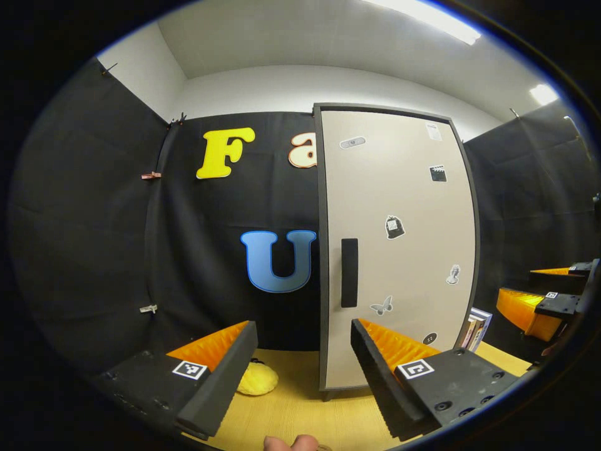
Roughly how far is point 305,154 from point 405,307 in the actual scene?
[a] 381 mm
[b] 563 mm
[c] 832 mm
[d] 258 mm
[c] 832 mm
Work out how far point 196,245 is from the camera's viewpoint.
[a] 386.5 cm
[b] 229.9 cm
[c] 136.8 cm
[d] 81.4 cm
[d] 81.4 cm
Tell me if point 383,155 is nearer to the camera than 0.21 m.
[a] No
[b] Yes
[a] No
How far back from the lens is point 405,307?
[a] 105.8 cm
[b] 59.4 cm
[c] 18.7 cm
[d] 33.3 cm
[d] 33.3 cm
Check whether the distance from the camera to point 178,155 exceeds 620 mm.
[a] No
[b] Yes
[b] Yes
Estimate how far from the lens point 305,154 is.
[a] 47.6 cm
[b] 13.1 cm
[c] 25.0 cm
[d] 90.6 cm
[d] 90.6 cm
